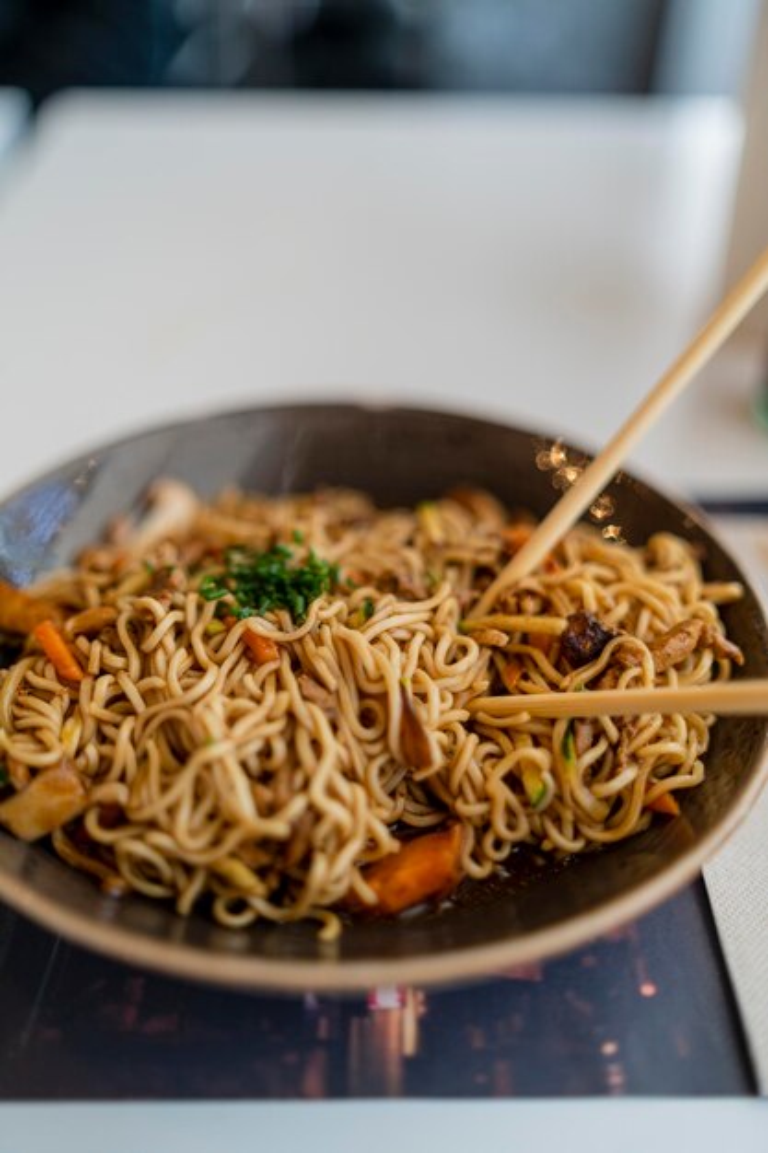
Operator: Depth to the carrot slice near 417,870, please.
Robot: About 441 mm
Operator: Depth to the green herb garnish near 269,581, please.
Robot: About 492 mm
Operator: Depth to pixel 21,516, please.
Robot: About 519 mm
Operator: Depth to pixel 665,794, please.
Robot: About 456 mm
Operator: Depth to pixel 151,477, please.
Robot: About 570 mm
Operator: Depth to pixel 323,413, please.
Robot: About 576 mm
